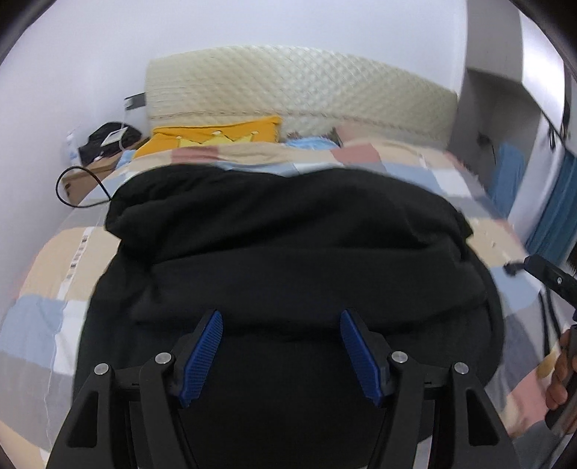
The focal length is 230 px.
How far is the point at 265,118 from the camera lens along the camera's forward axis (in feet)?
3.17

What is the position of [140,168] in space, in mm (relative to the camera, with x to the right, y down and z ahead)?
(-545, -255, 691)

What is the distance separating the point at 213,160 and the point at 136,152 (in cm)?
39.4

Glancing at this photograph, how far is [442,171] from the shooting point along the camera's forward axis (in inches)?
33.42

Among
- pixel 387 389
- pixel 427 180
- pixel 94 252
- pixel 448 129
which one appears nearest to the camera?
pixel 387 389

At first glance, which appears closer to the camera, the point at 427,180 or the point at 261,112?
the point at 427,180

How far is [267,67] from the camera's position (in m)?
0.86

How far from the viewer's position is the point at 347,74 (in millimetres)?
896

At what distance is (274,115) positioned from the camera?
1.00 meters

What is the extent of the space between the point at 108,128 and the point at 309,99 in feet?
3.87

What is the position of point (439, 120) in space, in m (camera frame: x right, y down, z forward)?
(0.893, -0.698, 1.010)

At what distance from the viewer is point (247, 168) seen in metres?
0.73

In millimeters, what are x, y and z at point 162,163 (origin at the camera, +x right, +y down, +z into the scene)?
(-457, -269, 715)

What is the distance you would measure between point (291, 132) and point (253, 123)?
0.725 feet

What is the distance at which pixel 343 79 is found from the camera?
915mm

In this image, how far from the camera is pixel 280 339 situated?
4.83 inches

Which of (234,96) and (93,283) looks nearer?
(93,283)

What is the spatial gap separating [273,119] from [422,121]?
83.8cm

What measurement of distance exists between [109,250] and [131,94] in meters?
1.12

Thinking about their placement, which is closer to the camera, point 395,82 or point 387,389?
point 387,389

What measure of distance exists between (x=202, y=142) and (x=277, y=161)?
31.0 cm

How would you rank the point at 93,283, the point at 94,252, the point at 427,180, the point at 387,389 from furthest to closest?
the point at 427,180 > the point at 94,252 > the point at 93,283 > the point at 387,389

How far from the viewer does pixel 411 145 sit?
36.10 inches
